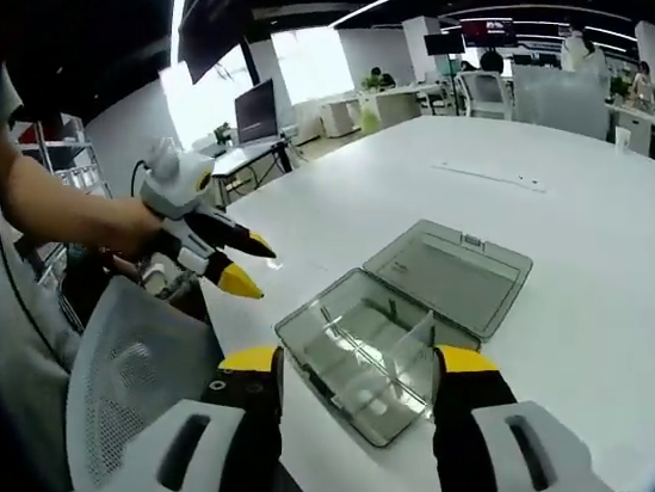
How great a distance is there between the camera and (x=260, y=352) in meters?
0.101

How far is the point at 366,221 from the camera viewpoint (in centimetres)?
44.3

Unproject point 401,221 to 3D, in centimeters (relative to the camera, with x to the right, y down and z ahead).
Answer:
(12.4, -4.1, 41.0)

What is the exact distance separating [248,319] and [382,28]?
6.817m

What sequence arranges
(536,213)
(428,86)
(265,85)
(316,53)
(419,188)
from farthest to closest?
(316,53)
(428,86)
(265,85)
(419,188)
(536,213)

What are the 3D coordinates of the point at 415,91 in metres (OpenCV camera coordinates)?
(1.351, -2.448, 3.258)

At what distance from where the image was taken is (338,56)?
4.216 metres

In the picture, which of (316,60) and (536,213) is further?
(316,60)

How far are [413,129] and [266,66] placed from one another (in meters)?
4.283

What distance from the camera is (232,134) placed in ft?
8.482

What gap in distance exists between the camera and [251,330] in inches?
12.39

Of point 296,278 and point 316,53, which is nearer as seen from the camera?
point 296,278

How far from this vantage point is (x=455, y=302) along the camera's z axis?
0.768 feet

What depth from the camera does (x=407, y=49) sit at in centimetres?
475.8

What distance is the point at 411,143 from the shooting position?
758 millimetres

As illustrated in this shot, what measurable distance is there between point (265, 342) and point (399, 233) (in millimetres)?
255

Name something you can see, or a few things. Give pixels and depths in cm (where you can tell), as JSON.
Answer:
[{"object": "grey mesh chair", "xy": [127, 388]}, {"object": "thin dark strip", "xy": [489, 176], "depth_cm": 44.5}, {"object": "box", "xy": [353, 364], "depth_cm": 23.4}, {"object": "clear divider", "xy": [411, 334]}]

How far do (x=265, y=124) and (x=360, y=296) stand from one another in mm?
815
